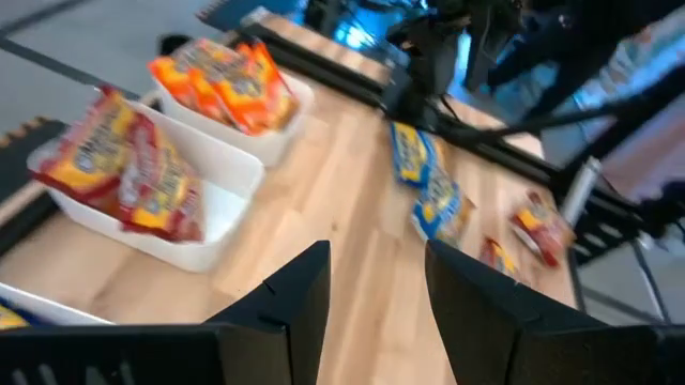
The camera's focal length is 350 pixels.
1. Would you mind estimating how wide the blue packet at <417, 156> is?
around 9.0cm
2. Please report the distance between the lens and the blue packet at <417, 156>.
around 60.7cm
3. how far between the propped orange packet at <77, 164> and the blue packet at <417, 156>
around 47.6cm
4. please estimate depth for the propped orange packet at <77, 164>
around 32.7cm
